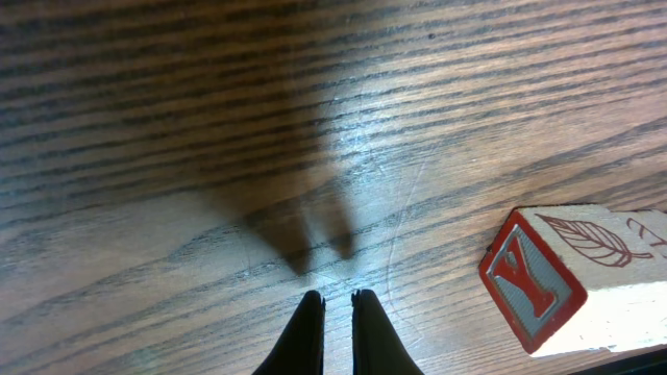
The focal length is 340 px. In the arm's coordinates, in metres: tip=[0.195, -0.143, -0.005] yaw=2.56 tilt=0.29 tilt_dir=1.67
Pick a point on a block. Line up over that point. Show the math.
Block: at (573, 274)
Going straight down, the gripper lands at: (326, 281)
Gap right in the image ≈ 0.056 m
Gap up in the image ≈ 0.021 m
Image right, in the arm's axes = (cos(yaw), sin(yaw)) = (cos(2.56), sin(2.56)) = (-0.836, 0.549)
Image up, in the arm's axes = (-sin(yaw), cos(yaw)) = (-0.549, -0.836)
Move = gap right * image right + gap up * image up = 0.056 * (-0.836, 0.549) + 0.021 * (-0.549, -0.836) = (-0.058, 0.013) m
Target = tip + move = (0.195, -0.143) + (-0.058, 0.013) = (0.137, -0.130) m
Length of the move = sqrt((-0.058)^2 + 0.013^2) = 0.059 m
Already lined up (within 0.02 m)? 0.059 >= 0.02, so no
